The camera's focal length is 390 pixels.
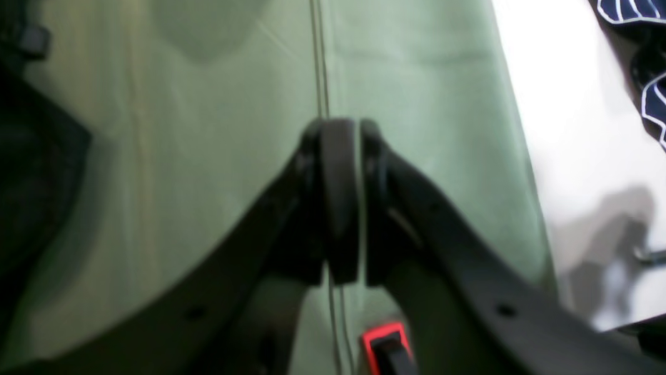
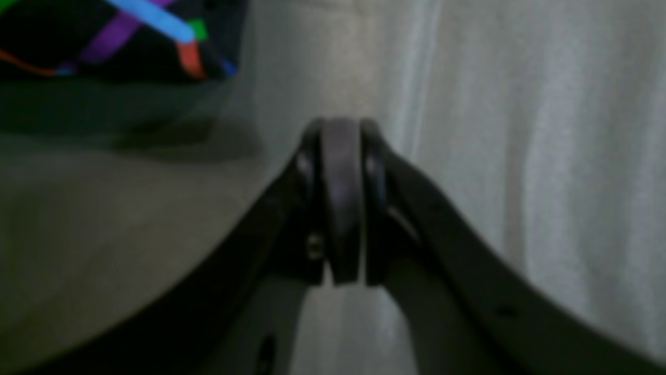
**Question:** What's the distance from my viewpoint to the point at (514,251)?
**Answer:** Depth: 157 mm.

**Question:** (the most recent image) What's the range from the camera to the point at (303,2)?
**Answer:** Maybe 163 mm.

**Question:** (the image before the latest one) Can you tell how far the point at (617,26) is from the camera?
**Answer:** 375 mm.

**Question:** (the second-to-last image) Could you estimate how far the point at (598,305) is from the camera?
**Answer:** 305 mm, roughly.

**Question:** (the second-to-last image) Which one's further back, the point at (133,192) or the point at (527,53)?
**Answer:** My answer is the point at (527,53).

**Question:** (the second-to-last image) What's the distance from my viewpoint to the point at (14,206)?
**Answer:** The point at (14,206) sits about 239 mm away.

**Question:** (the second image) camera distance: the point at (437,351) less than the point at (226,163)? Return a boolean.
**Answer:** True

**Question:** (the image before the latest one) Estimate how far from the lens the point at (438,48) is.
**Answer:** It's 322 mm away.

